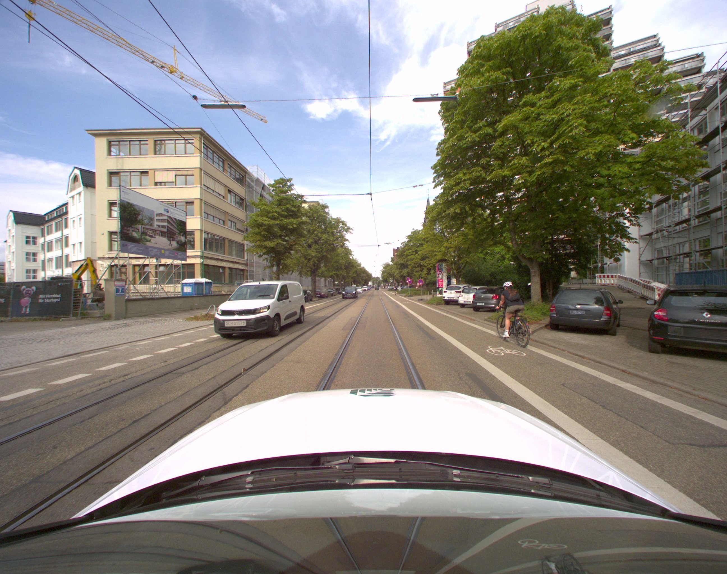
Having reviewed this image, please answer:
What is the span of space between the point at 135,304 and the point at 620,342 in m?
20.4

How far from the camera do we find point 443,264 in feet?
95.3

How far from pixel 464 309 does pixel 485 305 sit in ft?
7.64

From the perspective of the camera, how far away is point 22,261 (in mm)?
64139

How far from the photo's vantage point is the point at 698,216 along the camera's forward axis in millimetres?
16113

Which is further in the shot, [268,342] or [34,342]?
[34,342]

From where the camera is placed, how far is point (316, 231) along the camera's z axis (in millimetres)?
35428

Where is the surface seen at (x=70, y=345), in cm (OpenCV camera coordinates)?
(-897, 179, 818)

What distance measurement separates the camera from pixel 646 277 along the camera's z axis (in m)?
22.0

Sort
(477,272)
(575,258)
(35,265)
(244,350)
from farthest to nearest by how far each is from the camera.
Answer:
1. (35,265)
2. (477,272)
3. (575,258)
4. (244,350)

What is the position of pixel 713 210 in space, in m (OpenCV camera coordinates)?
(18.72, -4.03, 14.76)

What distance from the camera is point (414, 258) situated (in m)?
41.9

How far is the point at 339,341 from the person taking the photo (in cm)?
746

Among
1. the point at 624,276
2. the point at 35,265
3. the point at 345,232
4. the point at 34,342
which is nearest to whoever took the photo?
the point at 34,342

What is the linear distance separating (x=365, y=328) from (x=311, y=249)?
29.3 m

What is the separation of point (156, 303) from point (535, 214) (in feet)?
68.3

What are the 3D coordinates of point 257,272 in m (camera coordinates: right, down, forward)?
(-18.95, -2.15, 46.34)

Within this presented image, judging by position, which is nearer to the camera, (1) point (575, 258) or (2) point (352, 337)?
(2) point (352, 337)

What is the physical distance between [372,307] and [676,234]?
21.8 m

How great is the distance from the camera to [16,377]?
5.03 m

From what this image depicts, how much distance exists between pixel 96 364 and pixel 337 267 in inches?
1997

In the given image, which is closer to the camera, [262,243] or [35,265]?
[262,243]

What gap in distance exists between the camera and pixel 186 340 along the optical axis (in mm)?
8374
